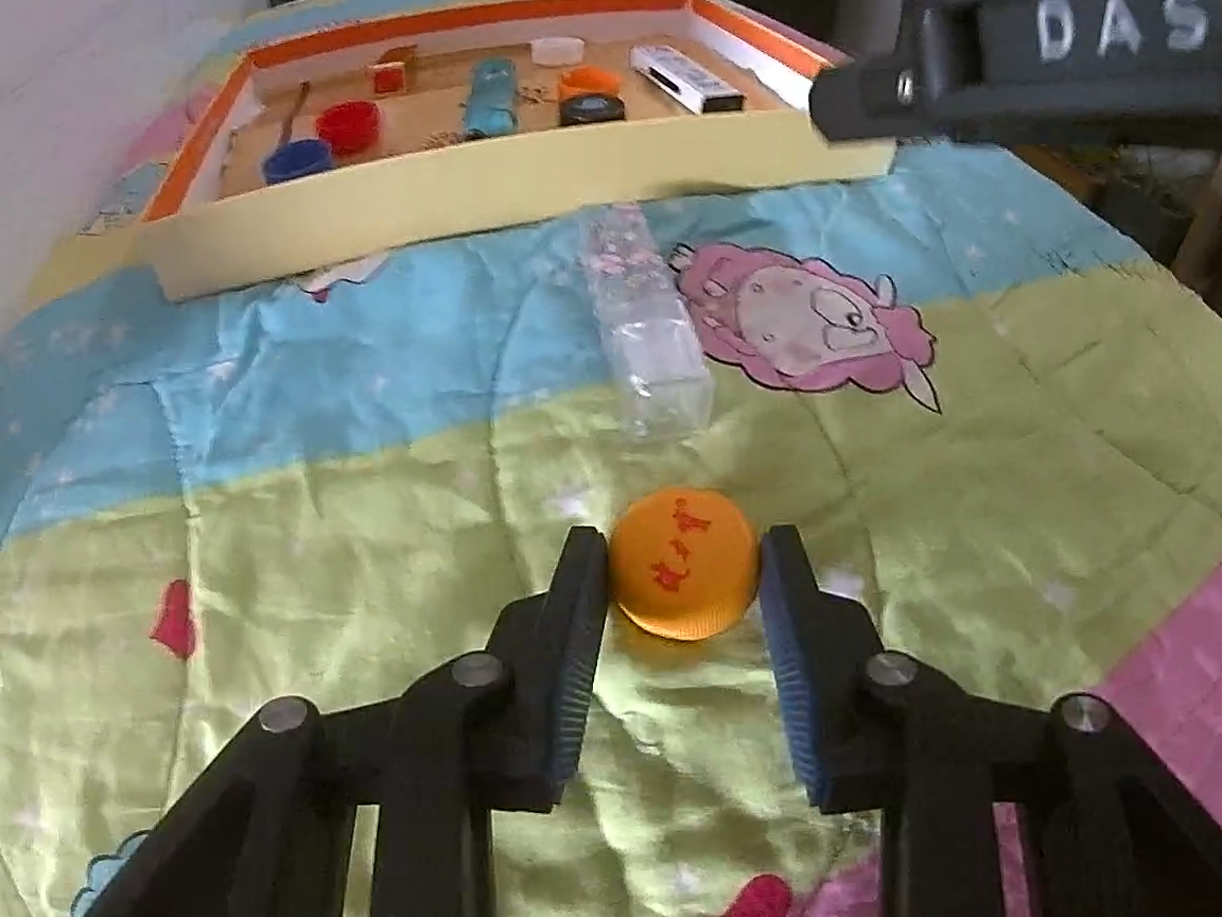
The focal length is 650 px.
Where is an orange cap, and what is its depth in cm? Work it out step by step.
Pixel: (684, 552)
Endpoints: (684, 487), (684, 639)
Size in the image = 639 − 487 = 152 px
True size ≈ 2.9 cm
Distance = focal length × true size ÷ size in the image = 650 × 2.9 ÷ 152 = 12.4 cm
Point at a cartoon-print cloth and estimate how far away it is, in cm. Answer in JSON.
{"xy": [1014, 442], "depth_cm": 16.5}
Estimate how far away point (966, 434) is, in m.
0.166
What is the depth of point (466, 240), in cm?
20.6
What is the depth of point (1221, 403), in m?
0.186
